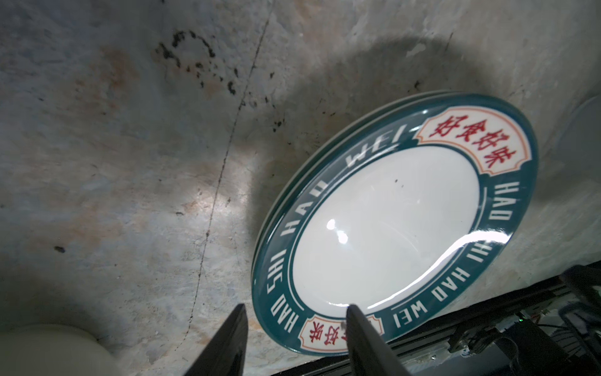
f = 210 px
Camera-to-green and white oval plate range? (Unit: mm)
145

